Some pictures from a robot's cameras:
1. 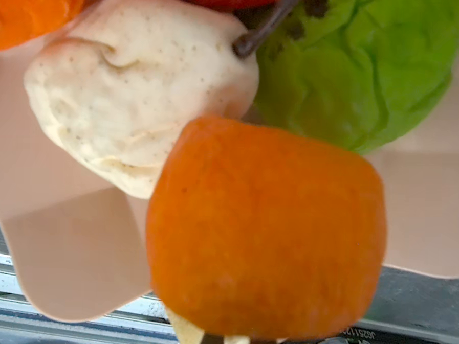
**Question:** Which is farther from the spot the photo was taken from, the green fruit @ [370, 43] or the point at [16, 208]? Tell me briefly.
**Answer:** I'd go with the point at [16, 208].

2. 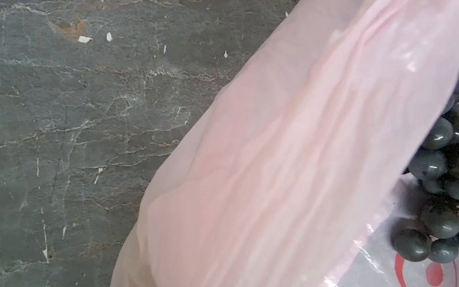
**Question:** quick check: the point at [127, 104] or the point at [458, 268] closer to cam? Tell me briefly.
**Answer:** That would be the point at [127, 104].

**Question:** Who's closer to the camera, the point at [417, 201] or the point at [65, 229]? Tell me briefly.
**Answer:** Pretty sure it's the point at [65, 229].

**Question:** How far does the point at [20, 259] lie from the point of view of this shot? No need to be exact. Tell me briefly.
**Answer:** I'd estimate 5 in.

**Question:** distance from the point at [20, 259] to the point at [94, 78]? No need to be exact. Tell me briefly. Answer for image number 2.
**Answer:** About 4 in, straight-line.

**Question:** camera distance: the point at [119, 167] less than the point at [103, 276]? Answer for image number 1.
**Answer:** yes

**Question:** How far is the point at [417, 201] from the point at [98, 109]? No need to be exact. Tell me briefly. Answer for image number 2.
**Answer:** Looks like 8 in.

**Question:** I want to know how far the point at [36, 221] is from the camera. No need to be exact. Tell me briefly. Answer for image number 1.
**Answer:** 6 in.

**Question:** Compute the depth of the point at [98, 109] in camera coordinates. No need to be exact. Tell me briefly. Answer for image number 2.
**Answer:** It's roughly 6 in from the lens.

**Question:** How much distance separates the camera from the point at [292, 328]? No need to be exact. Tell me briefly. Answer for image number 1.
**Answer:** Maybe 3 in.

